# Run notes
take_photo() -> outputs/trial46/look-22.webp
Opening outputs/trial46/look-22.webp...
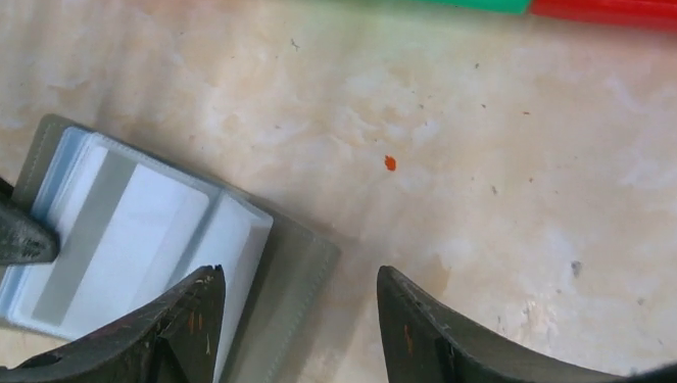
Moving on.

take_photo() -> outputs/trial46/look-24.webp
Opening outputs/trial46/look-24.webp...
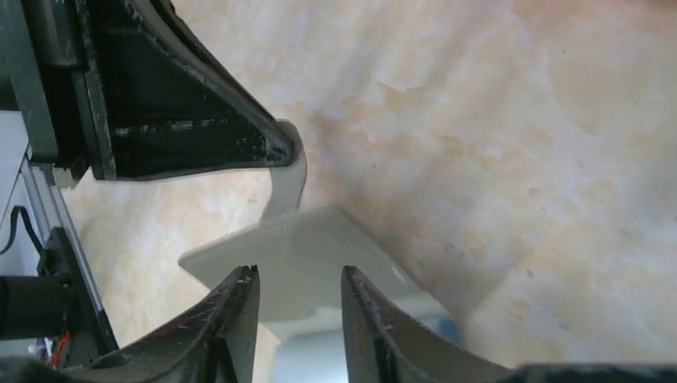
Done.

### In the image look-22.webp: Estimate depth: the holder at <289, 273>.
8.1 inches.

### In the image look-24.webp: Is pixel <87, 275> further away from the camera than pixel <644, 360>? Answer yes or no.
yes

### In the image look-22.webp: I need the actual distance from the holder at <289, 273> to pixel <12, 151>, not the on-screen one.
Looks like 7.1 inches.

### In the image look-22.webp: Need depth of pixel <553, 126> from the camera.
It's about 7.5 inches away.

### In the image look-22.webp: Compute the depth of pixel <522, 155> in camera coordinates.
Depth: 7.5 inches.

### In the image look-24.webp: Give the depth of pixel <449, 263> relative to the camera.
Depth: 7.7 inches.

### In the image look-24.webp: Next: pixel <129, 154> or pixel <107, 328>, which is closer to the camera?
That would be pixel <129, 154>.

